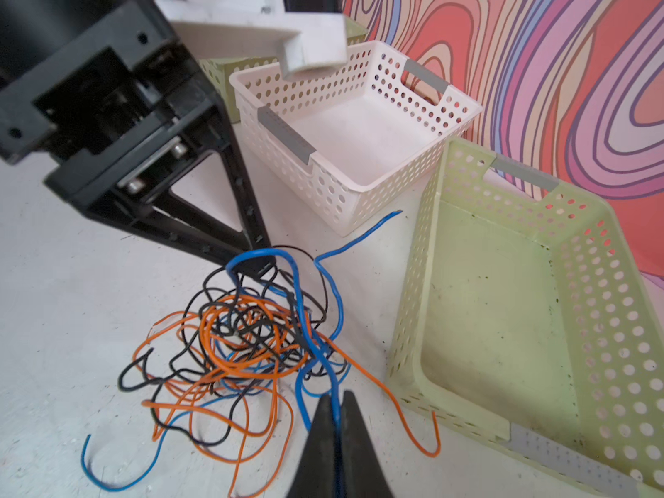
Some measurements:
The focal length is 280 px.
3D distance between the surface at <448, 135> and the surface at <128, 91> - 33cm
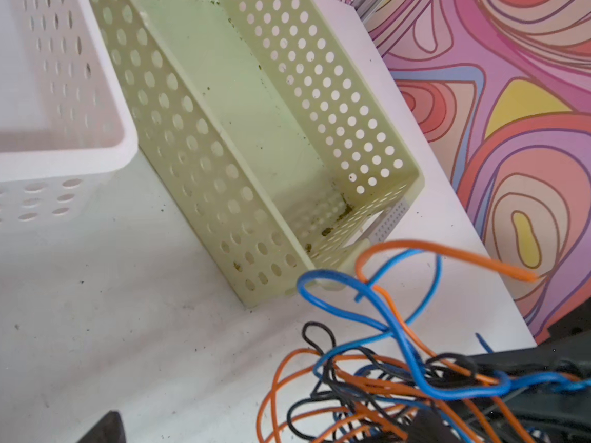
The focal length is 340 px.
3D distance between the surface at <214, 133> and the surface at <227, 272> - 9cm
